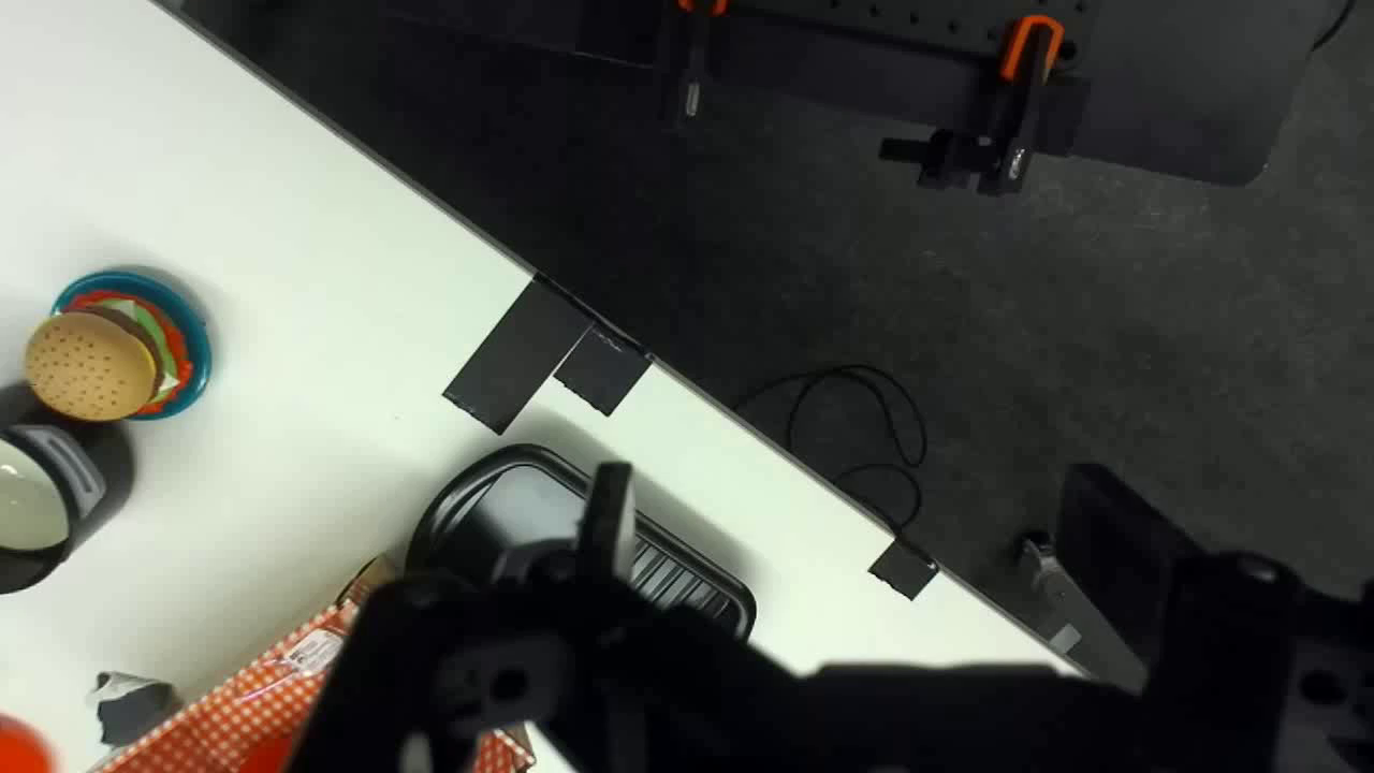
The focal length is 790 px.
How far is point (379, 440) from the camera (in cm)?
55.7
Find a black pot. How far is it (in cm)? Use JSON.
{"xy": [64, 454], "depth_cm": 46.2}
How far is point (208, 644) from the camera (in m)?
0.598
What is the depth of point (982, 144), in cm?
52.4
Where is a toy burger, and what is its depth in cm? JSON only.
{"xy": [116, 358], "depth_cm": 46.0}
